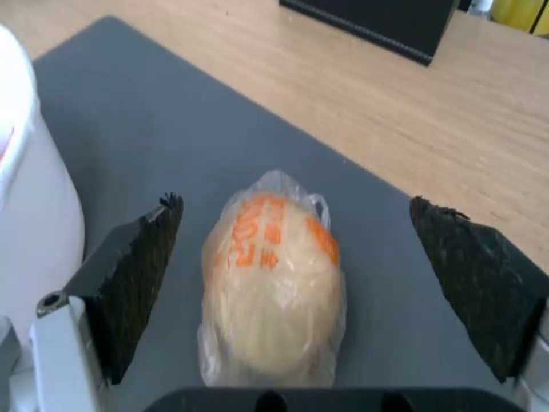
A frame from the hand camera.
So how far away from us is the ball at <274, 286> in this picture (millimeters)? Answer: 126 mm
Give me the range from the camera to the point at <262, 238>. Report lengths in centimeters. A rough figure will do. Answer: 13 cm
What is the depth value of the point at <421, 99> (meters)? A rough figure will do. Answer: 0.27 m
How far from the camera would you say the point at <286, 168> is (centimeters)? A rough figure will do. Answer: 23 cm
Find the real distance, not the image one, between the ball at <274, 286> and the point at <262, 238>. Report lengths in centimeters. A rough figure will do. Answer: 2 cm
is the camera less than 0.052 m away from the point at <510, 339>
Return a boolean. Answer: false
